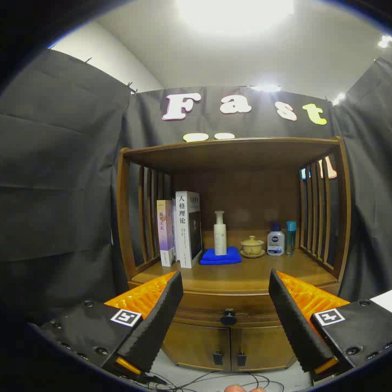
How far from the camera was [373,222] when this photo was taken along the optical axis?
2.131 ft

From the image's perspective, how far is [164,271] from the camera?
0.478 meters

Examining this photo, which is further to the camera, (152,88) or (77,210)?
(152,88)

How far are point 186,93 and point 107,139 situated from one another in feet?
2.307

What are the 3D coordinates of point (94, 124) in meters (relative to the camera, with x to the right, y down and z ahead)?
(-0.671, -0.512, 0.914)

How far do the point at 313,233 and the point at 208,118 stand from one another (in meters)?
1.035

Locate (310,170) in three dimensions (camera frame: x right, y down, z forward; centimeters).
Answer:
(38.6, -10.9, 51.8)

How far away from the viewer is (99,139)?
0.958 meters

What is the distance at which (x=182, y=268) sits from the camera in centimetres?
50.6

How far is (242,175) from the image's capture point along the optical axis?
27.43 inches

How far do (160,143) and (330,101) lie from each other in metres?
1.630

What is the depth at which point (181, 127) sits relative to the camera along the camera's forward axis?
3.652 feet

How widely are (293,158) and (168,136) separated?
84.8cm

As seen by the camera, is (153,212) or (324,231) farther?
(153,212)

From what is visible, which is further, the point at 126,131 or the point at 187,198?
the point at 126,131

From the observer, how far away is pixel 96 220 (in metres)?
0.858

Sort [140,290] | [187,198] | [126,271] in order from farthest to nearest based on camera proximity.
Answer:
1. [187,198]
2. [126,271]
3. [140,290]

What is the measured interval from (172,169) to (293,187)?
0.478 m

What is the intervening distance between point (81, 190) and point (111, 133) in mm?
480

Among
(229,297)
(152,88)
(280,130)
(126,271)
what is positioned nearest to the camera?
(229,297)

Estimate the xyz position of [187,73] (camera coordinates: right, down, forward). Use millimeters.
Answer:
(-190, -1619, 1599)

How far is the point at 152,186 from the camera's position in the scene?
600 mm

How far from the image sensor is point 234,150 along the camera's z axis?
42.8 centimetres
